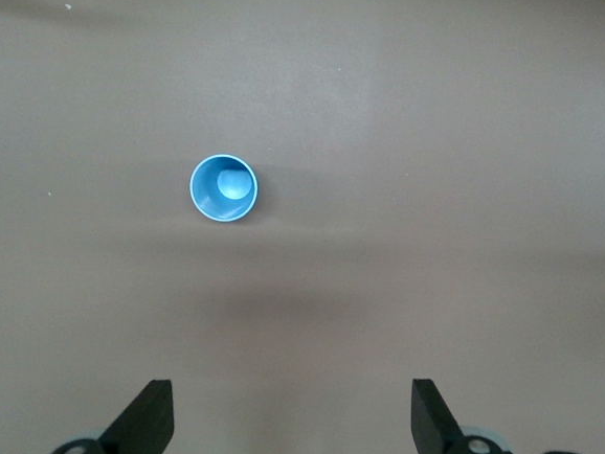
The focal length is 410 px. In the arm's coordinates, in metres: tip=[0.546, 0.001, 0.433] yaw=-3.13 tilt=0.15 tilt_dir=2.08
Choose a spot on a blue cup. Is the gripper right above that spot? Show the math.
Blue cup: at (224, 183)
Spot straight below the gripper: (290, 211)
Error right in the picture ≈ -0.091 m
Error up in the picture ≈ 0.044 m
Picture right, in the arm's axes = (cos(yaw), sin(yaw)) = (cos(-3.13), sin(-3.13)) = (-1.000, -0.012)
Picture up, in the arm's axes = (-sin(yaw), cos(yaw)) = (0.012, -1.000)
Move = error right × picture right + error up × picture up = -0.091 × (-1.000, -0.012) + 0.044 × (0.012, -1.000) = (0.092, -0.043) m
Target = tip + move = (0.546, 0.001) + (0.092, -0.043) = (0.638, -0.042) m
Length of the move = √(0.092² + (-0.043)²) = 0.102 m
Lined up (within 0.02 m)? 0.102 ≥ 0.02, so no
